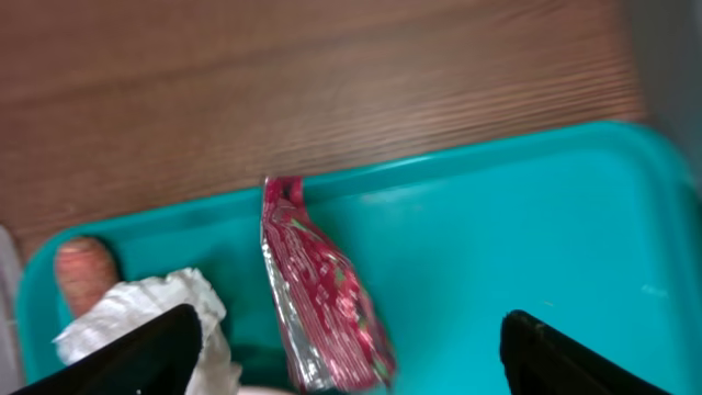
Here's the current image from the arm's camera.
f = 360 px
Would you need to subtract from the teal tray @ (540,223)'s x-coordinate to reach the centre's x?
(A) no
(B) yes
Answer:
(B) yes
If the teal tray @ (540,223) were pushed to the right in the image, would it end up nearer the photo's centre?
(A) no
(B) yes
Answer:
(A) no
